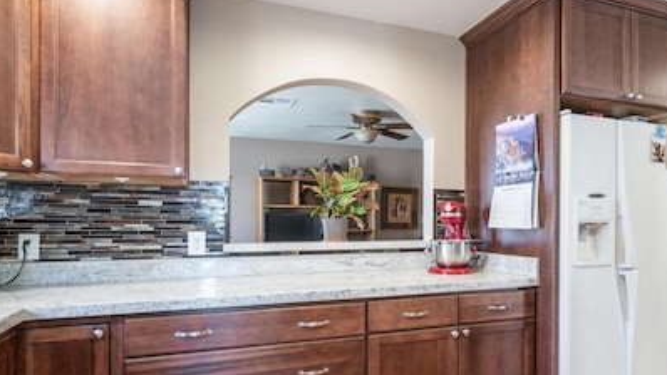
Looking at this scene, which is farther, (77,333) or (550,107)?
(550,107)

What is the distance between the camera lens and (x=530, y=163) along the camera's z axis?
2.32m

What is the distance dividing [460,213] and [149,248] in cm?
155

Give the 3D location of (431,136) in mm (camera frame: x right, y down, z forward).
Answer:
(587, -297, 2877)

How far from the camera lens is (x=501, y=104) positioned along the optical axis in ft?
8.57

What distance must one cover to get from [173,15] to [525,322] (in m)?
2.10

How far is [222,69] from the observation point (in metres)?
2.60

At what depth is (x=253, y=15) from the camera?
2.67 metres

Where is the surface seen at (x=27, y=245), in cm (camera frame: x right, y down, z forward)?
(-129, 26, 227)

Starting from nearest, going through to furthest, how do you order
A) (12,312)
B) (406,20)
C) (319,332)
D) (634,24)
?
(12,312) → (319,332) → (634,24) → (406,20)

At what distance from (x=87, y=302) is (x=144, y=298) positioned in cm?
18

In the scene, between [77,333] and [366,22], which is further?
[366,22]

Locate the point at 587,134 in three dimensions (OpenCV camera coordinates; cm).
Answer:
(119, -25, 219)

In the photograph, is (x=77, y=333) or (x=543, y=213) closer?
(x=77, y=333)

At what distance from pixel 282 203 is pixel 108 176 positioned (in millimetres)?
5079

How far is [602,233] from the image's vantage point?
87.4 inches

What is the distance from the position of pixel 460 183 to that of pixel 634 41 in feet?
3.84

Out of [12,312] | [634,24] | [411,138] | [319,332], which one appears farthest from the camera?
[411,138]

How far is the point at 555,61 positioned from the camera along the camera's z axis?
7.35 feet

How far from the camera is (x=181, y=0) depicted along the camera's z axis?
222 cm

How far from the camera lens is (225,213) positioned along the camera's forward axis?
2.53 meters

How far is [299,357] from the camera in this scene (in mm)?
1928

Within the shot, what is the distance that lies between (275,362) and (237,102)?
1.33 meters
